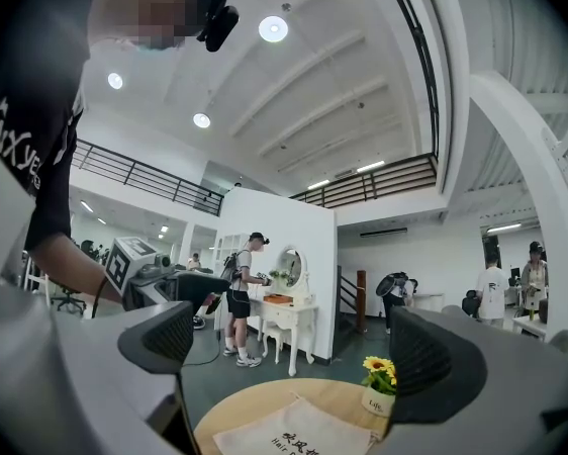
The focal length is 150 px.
Which of the two, pixel 177,145 or pixel 280,271, is further from the camera?
pixel 177,145
Say the depth of pixel 196,146. [m]
4.82 metres
Estimate how far from the lens pixel 182,286 is. [m]
0.24 metres
How distant is pixel 182,286 from pixel 177,145 (m)?
6.11 metres
